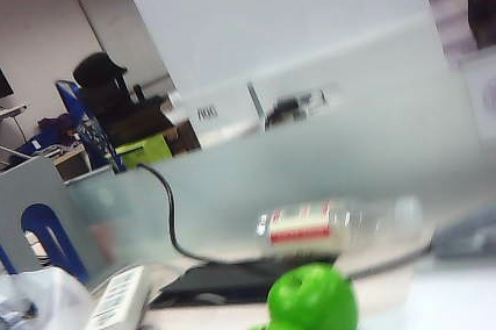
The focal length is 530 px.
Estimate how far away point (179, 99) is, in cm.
109.6
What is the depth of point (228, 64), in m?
0.893
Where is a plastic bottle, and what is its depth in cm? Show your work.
Pixel: (333, 227)
Endpoints: (256, 229), (422, 223)
Size in the image = sqrt((422 - 256)^2 + (229 - 223)^2) = 166 px
Real size ≈ 20.7 cm
Depth = focal length * real size / size in the image = 530 * 20.7 / 166 = 66.1 cm
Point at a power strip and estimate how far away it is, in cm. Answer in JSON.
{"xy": [112, 327], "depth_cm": 63.3}
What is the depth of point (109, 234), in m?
0.954
